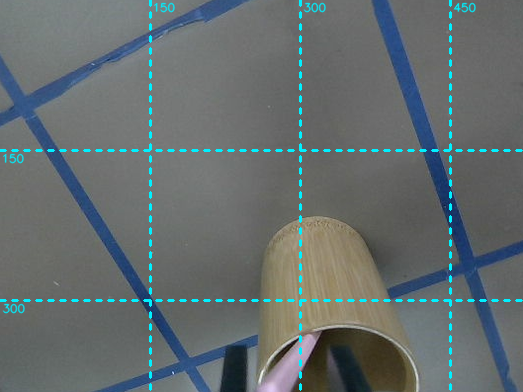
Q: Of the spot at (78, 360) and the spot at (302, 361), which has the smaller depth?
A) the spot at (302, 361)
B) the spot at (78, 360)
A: A
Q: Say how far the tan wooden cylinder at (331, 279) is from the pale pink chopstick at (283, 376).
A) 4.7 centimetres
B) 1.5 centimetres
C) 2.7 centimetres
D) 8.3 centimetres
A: D
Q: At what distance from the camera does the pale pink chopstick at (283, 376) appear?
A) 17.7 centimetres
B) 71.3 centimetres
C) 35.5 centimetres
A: A
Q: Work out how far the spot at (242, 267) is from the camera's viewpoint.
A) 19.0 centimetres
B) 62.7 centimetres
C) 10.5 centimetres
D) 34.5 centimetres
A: D
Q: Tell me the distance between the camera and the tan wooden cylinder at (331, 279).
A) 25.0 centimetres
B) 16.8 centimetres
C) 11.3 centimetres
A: A
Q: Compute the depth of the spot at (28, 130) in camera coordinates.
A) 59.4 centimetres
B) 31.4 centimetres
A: B
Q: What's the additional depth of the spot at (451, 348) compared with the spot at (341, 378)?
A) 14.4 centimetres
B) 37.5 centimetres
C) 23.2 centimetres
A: C
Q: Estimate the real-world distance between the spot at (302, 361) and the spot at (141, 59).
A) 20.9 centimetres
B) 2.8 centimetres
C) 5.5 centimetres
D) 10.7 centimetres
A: A
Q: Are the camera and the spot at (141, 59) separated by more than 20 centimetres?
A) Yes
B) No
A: A
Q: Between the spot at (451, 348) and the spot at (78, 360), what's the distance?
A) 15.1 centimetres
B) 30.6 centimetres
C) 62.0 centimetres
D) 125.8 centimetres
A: B
